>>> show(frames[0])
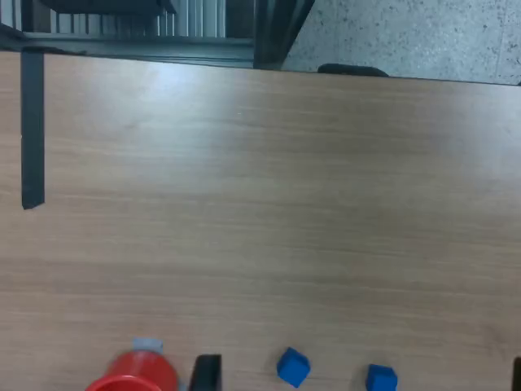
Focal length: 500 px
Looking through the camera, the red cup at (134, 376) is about 47 cm away.
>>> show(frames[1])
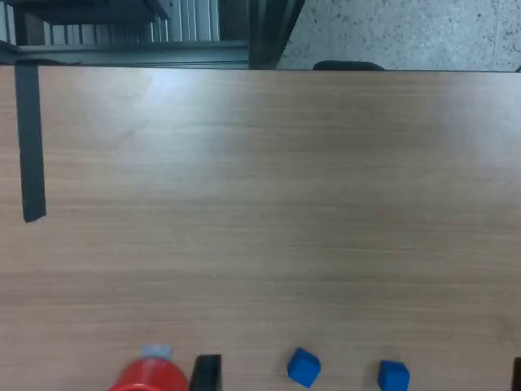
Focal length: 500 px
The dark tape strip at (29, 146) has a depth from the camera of 51 cm.
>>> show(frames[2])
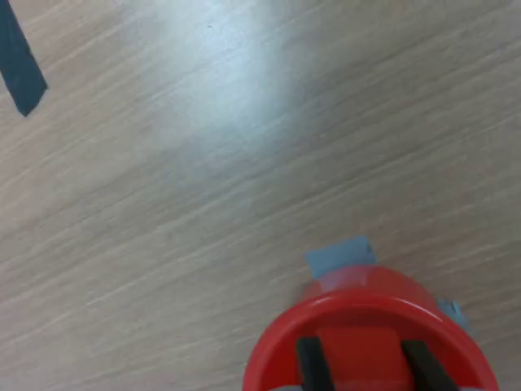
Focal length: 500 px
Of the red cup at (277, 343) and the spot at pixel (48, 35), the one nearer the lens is the red cup at (277, 343).
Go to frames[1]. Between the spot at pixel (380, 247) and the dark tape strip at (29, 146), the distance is 38 cm.
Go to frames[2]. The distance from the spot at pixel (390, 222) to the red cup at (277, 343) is 9 cm.
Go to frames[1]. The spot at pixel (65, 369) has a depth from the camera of 54 cm.
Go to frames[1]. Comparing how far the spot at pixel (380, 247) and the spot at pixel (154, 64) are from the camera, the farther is the spot at pixel (154, 64).
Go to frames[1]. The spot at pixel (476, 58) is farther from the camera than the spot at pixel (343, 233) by 74 cm.
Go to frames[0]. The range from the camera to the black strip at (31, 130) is 51 cm.
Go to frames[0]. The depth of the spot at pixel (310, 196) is 52 cm.
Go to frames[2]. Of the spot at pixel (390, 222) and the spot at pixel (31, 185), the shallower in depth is the spot at pixel (390, 222).
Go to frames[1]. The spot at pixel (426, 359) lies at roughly 55 cm from the camera.
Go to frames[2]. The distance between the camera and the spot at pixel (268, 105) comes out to 25 cm.
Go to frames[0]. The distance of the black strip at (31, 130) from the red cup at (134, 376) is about 26 cm.
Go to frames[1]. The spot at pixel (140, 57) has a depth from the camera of 106 cm.
